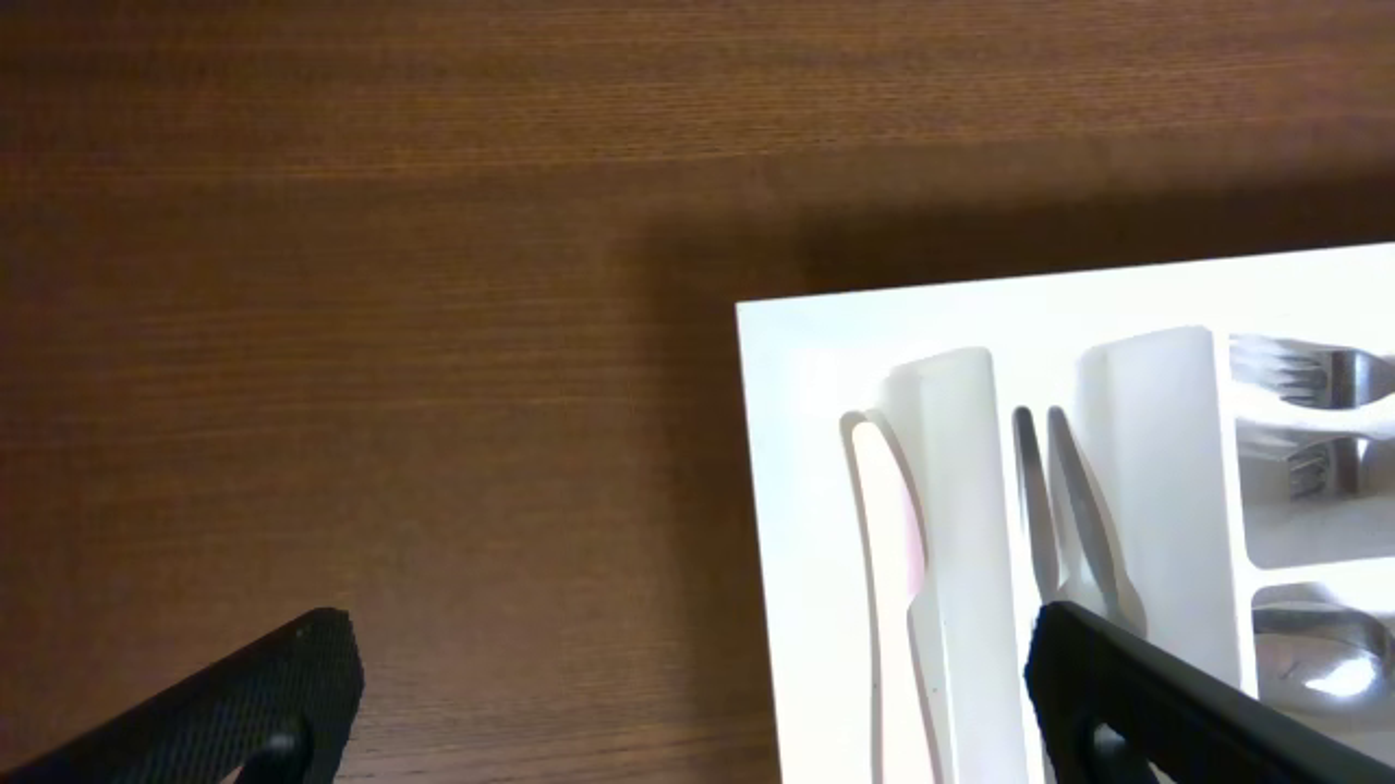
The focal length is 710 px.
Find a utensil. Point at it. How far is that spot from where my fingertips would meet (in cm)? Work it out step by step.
Where the fingertips would meet: pixel (692, 644), depth ≈ 9.5 cm
Utensil: pixel (1324, 645), depth ≈ 29.3 cm
Ahead = object depth - fingertip depth = 29.3 - 9.5 = 19.8 cm
Right of the fingertips ≈ 26.3 cm
Down from the fingertips ≈ 7.2 cm
Straight-line distance = √(ahead² + right² + down²) = √(19.8² + 26.3² + 7.2²) = 33.7 cm
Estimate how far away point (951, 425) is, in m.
0.279
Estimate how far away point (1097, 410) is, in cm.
30.3
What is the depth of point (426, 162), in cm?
29.8
